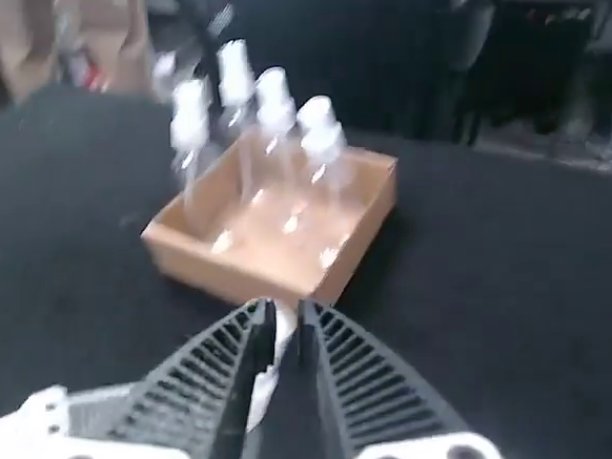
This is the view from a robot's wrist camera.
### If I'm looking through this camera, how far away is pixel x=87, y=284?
About 398 mm.

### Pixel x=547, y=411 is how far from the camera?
About 278 mm.

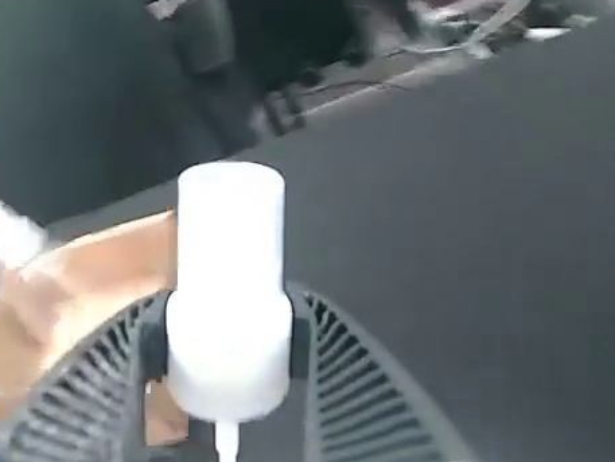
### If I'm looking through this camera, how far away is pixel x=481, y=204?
About 379 mm.

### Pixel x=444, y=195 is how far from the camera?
About 392 mm.

